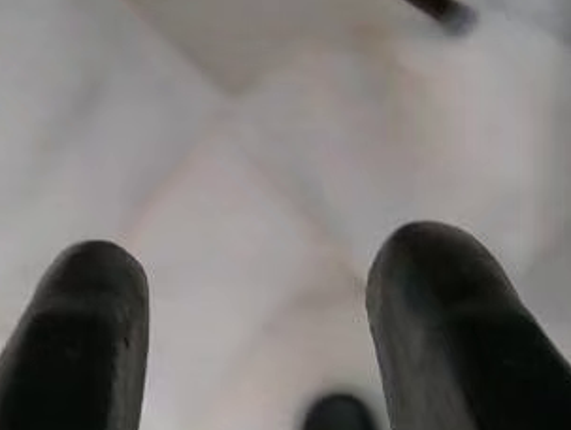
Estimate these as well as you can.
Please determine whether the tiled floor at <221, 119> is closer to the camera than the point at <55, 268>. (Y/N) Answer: N
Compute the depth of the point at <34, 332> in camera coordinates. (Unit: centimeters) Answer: 7.3 centimeters
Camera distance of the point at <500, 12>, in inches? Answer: 27.4 inches
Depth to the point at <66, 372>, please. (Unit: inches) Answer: 2.6 inches
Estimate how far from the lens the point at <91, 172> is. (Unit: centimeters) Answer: 66.9 centimeters
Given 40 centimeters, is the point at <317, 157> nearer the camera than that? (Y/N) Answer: N
